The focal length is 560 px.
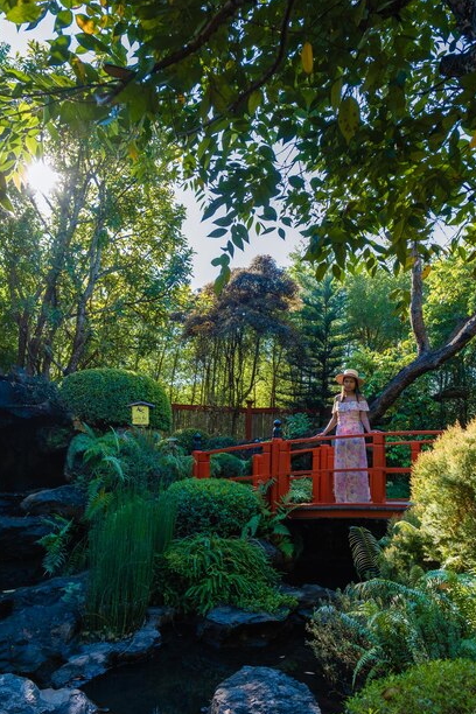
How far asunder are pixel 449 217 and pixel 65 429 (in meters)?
9.00

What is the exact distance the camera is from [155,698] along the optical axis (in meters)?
3.84

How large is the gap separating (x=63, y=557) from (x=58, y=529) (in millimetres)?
717

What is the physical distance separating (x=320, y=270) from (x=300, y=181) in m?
0.43

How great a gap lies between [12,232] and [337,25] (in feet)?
39.1

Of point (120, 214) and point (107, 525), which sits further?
point (120, 214)

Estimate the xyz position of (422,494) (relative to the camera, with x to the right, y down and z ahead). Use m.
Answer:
(1.46, 1.08, 4.44)

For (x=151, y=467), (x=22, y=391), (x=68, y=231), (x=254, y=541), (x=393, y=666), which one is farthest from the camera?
(x=68, y=231)

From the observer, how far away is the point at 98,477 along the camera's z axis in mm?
7344

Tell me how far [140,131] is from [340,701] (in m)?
3.61

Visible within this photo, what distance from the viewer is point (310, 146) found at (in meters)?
2.68

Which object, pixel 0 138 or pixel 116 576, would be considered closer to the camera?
pixel 0 138

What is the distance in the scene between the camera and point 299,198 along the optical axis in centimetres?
305

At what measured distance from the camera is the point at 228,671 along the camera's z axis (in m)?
4.35

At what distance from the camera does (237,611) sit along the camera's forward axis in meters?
5.12

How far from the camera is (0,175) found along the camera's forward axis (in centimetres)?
200

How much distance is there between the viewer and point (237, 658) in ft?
15.1

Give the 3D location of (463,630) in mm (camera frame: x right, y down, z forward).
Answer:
(1344, 1629, 3361)

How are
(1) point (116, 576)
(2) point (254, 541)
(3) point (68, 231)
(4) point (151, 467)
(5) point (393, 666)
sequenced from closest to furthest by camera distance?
(5) point (393, 666) → (1) point (116, 576) → (2) point (254, 541) → (4) point (151, 467) → (3) point (68, 231)

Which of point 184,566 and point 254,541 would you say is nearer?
point 184,566

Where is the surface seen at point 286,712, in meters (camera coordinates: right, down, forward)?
(0.25, 1.85, 2.94)

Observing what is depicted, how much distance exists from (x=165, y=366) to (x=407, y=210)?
64.2 feet

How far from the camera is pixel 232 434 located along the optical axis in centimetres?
1490
